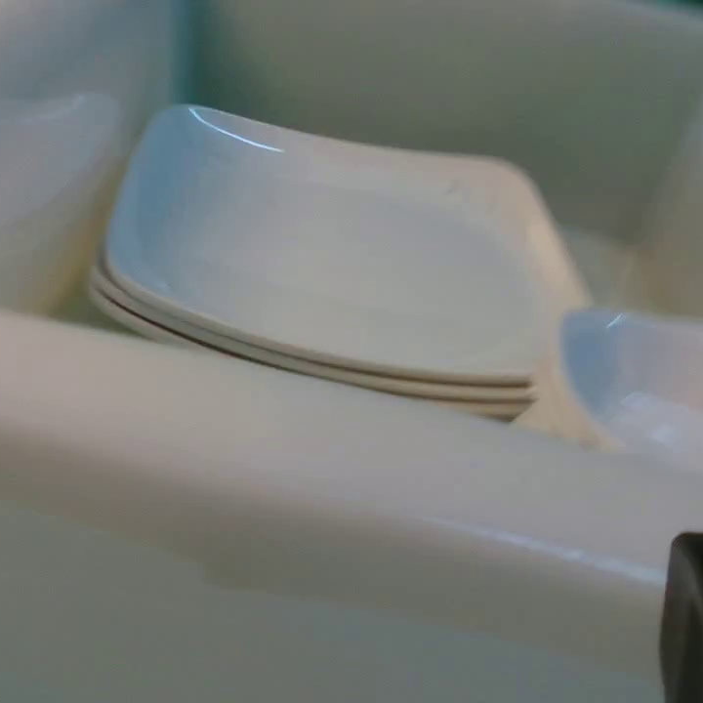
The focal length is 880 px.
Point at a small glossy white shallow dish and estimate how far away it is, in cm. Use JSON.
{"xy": [365, 257], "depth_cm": 45.5}
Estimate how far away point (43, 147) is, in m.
0.345
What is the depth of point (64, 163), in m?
0.370
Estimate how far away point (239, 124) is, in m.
0.513
